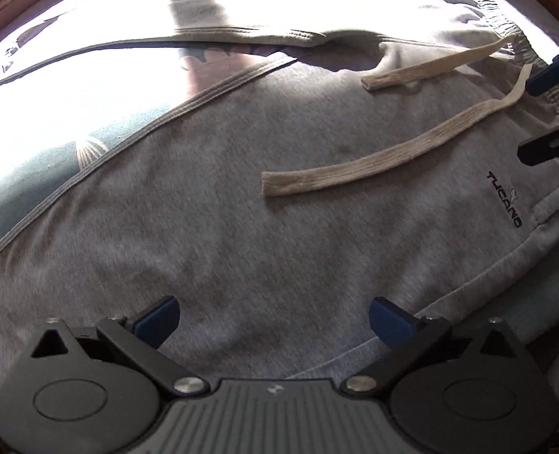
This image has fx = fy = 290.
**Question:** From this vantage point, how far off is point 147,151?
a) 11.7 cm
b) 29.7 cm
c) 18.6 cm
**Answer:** c) 18.6 cm

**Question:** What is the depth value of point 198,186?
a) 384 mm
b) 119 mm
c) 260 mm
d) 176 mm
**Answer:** d) 176 mm

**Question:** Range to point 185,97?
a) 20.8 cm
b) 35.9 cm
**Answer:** a) 20.8 cm

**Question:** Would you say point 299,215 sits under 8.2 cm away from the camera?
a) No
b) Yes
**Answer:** a) No

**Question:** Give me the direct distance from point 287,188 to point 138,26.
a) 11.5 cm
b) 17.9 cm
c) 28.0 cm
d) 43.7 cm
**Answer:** c) 28.0 cm

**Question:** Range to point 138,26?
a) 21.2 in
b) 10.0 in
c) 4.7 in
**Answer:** b) 10.0 in

